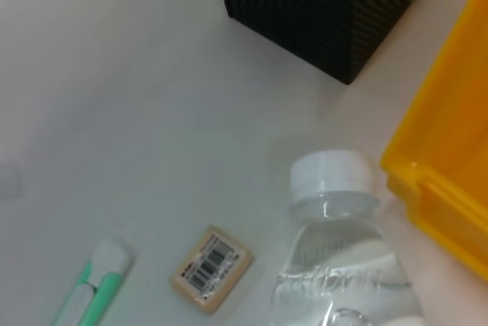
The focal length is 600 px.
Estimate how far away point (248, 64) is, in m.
0.285
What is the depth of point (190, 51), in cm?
29.2
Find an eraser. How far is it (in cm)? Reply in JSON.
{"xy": [211, 269], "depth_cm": 25.1}
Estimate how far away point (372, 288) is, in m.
0.191
